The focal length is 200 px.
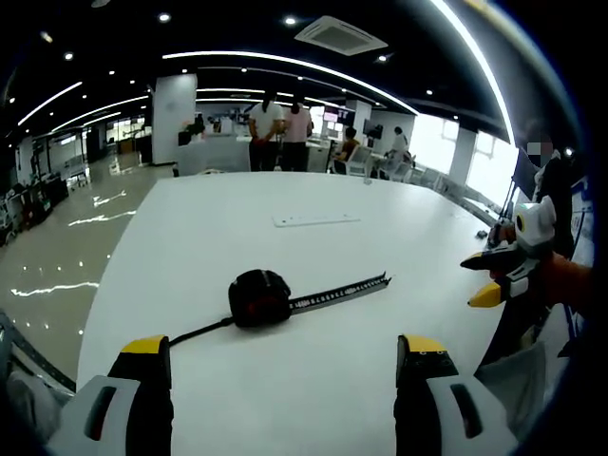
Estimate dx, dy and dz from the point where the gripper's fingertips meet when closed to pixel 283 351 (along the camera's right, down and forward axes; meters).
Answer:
(-0.016, 0.096, 0.138)

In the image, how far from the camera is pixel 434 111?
4211 millimetres

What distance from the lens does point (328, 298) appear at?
339 mm

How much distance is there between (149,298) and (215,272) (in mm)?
140

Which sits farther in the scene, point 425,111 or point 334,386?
point 425,111

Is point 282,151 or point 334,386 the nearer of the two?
point 334,386

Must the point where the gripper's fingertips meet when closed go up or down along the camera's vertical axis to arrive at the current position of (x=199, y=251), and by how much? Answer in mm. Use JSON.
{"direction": "up", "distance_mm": 35}

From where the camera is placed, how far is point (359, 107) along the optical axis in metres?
5.51

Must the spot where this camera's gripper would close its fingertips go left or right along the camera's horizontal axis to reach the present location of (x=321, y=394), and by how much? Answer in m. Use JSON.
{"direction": "right", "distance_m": 0.033}

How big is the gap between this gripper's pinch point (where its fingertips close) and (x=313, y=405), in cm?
16.3

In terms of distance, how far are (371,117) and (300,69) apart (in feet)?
11.44

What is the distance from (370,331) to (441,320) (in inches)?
7.22

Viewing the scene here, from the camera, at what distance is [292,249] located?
465 millimetres

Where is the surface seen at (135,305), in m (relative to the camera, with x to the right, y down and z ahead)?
(-0.272, 0.112, 0.258)

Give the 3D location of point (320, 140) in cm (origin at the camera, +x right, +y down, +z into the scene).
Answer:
(60.0, -214.9, 391.0)

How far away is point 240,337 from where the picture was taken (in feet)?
0.86

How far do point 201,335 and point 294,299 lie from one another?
0.16 meters

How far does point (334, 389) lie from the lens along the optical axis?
208 mm

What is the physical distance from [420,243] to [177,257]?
0.71 m

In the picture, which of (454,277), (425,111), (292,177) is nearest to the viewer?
(454,277)

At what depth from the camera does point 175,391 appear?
6.58 inches

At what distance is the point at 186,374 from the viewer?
193mm

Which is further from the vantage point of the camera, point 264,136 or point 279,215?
point 264,136

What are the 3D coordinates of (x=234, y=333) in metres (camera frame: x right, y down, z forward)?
(-0.085, 0.137, 0.265)

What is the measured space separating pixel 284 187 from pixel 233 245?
0.48 m

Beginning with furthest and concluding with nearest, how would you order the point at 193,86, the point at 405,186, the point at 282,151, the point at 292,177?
the point at 193,86 > the point at 282,151 > the point at 405,186 > the point at 292,177

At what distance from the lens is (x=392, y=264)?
464 mm
